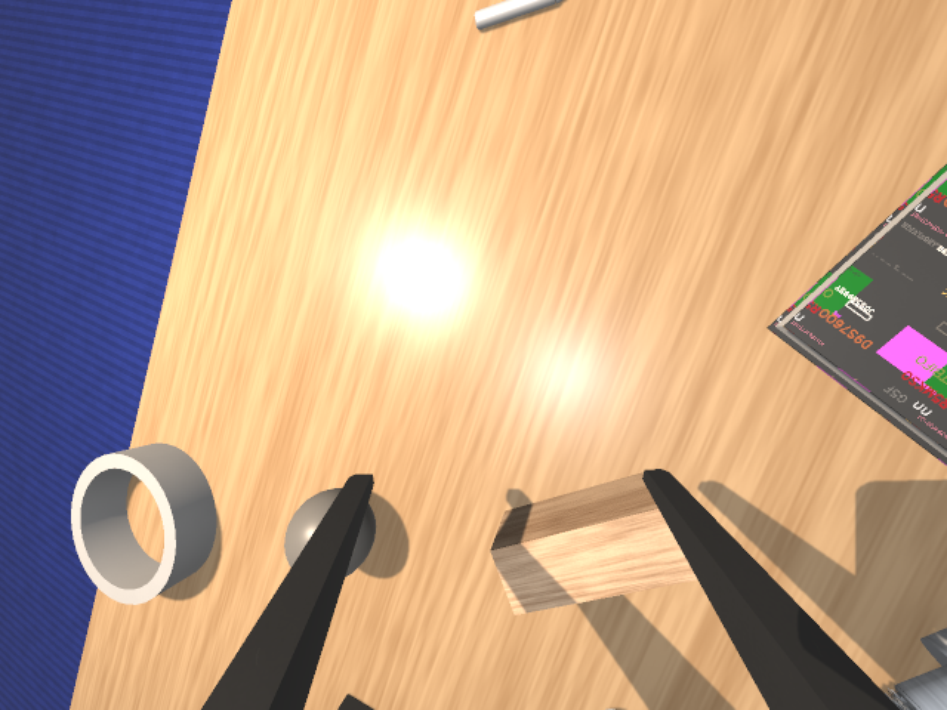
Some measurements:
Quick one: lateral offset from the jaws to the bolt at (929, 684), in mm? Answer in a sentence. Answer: In the left-right direction, the bolt at (929, 684) is displaced from the claw by 147 mm to the right.
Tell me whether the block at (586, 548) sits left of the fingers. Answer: No
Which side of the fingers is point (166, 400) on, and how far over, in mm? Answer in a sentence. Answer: With respect to the gripper tips, the lateral displacement of point (166, 400) is 221 mm to the left.
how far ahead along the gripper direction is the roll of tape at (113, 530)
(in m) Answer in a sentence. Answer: Depth-wise, along the approach, the roll of tape at (113, 530) lies in front of the fingers by 0.082 m.
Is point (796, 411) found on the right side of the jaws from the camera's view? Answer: Yes
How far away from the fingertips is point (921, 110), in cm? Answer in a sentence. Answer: The gap between the jaw tips and point (921, 110) is about 20.4 cm.
